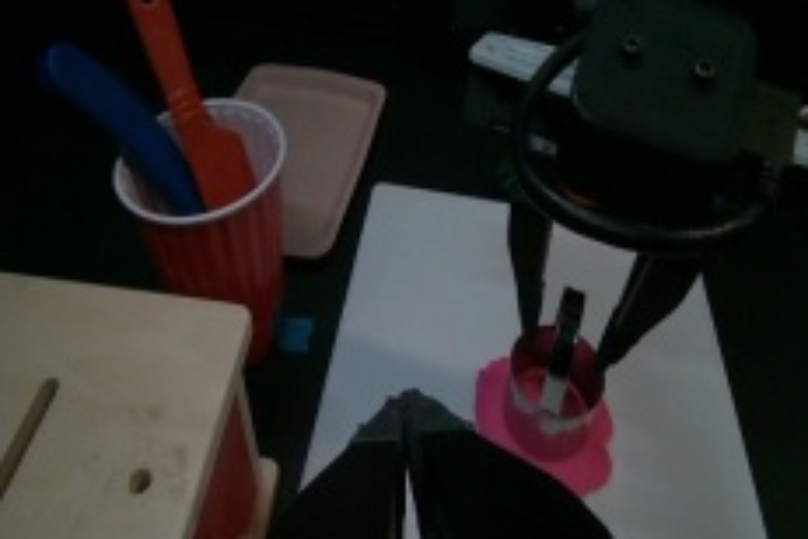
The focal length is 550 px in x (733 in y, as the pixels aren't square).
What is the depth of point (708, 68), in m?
0.192
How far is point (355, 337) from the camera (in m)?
0.382
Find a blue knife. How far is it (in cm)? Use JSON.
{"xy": [103, 99], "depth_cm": 28.6}
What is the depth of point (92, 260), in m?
0.428
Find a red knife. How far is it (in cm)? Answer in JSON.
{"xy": [162, 40], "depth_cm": 30.9}
